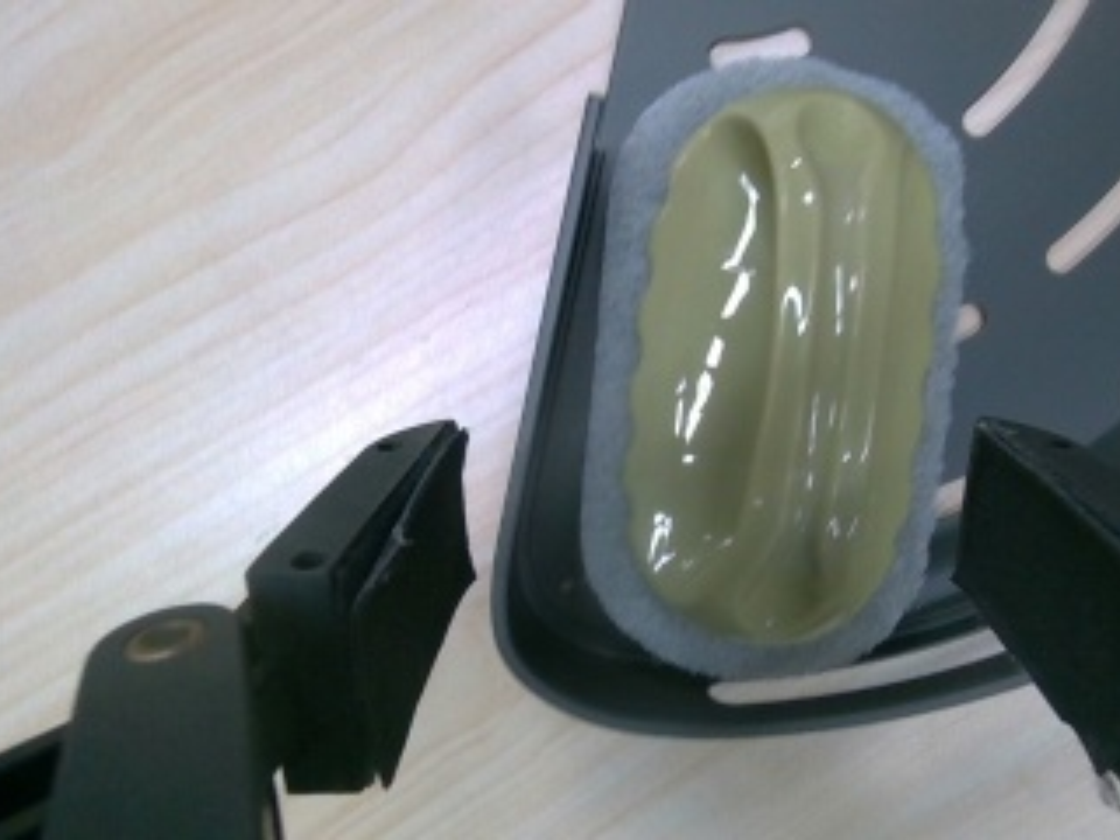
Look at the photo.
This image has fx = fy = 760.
> camera fixed. does the scrubber move left or right to get centred horizontally?
left
> How must the slotted rack at 1079,323 translate in the camera frame (left/right, up/down, forward/back) to arrive where the scrubber at 782,222 is? Report lengths in mm.
left 85, then up 13, then back 49
> Is the scrubber too wide for fingers limited to a 200 millimeters opening?
No
